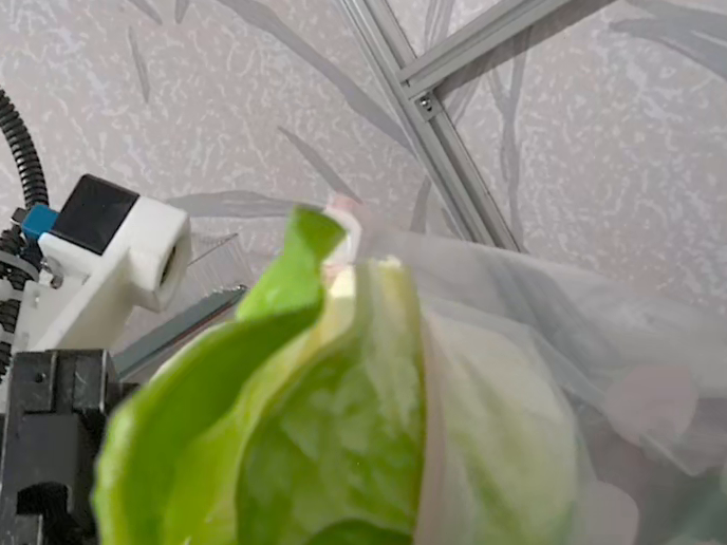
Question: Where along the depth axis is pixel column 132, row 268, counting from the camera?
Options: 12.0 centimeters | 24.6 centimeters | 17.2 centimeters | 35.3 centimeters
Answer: 24.6 centimeters

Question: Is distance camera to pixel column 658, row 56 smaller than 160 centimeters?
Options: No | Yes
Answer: Yes

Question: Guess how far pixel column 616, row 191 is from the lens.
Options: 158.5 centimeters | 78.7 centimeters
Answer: 78.7 centimeters

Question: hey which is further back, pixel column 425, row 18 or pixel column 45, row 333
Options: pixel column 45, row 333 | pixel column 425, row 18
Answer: pixel column 425, row 18

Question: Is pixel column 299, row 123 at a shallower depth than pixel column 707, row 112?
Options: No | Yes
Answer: No

